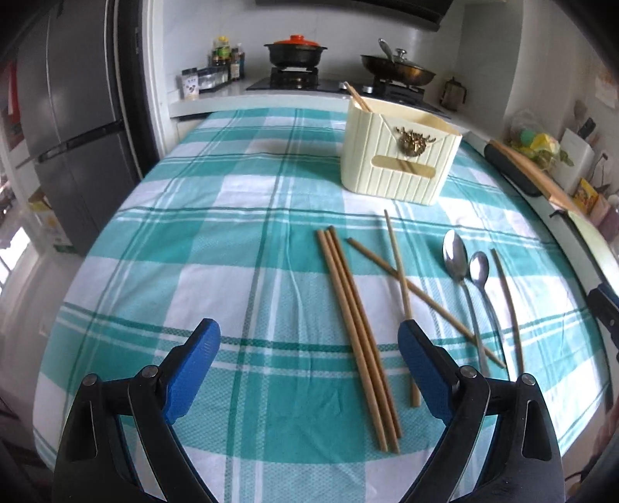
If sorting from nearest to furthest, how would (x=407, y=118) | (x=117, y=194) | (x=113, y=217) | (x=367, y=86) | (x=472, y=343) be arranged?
1. (x=472, y=343)
2. (x=113, y=217)
3. (x=407, y=118)
4. (x=367, y=86)
5. (x=117, y=194)

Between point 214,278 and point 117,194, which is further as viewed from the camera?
point 117,194

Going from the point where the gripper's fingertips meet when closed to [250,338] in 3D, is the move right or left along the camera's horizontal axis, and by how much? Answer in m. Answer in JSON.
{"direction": "left", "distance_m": 0.047}

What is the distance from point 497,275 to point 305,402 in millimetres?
293

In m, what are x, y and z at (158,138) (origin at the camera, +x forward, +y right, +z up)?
(0.598, -0.484, 0.382)

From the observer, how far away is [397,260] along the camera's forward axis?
0.803 ft

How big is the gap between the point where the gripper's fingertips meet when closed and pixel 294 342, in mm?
70

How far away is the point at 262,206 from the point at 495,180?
607mm

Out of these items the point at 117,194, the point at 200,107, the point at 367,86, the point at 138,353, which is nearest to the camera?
the point at 138,353

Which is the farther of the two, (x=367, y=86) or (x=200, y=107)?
(x=367, y=86)

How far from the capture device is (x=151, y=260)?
0.766 ft

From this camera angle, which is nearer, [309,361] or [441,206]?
[309,361]

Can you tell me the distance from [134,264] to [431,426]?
1.118 ft

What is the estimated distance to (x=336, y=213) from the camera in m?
0.31

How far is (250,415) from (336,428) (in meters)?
0.06

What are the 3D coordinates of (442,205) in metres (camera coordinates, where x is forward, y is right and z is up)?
(0.348, 0.224, 0.084)

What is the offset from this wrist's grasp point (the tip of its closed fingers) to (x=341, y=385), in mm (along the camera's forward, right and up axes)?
(35, 27, -66)

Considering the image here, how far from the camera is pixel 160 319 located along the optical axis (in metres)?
0.19

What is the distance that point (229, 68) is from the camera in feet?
2.67

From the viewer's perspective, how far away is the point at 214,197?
1.028 feet

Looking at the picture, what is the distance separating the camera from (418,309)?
0.21 metres

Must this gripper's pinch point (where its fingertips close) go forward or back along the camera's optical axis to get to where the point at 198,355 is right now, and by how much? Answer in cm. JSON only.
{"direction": "back", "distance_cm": 4.3}

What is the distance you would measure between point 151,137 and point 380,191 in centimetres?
73.0

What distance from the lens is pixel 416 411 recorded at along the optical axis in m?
0.15

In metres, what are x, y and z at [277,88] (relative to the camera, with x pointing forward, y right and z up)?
(0.656, -0.100, 0.566)

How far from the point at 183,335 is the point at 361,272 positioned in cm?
18.4

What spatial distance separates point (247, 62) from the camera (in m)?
0.89
